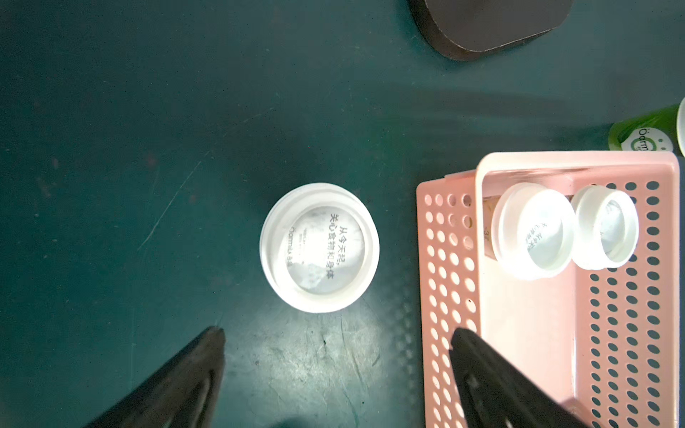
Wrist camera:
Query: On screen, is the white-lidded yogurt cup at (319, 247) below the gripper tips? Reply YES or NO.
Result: NO.
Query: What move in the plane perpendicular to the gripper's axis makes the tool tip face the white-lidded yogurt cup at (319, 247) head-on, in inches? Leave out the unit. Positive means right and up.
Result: (-0.5, 0.1)
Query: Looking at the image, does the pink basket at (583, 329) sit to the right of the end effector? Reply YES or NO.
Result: YES.
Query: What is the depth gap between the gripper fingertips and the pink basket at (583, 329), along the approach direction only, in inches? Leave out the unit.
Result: 5.6
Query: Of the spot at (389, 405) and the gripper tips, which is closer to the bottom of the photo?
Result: The spot at (389, 405).
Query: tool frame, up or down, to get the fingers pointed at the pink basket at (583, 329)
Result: down
